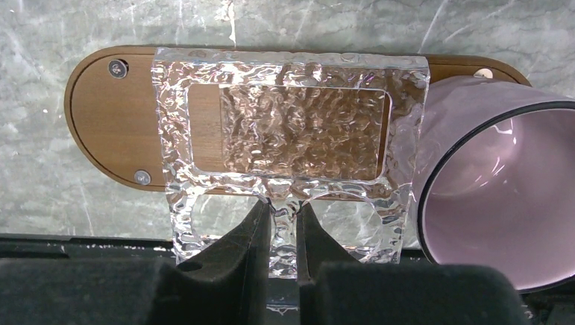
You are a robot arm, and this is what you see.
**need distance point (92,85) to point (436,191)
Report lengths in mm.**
232 millimetres

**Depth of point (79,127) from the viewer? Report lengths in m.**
0.223 metres

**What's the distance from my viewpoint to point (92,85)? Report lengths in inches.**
8.3 inches

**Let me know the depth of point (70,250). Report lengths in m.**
0.307 metres

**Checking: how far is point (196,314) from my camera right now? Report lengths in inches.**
1.9 inches

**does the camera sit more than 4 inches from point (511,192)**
yes

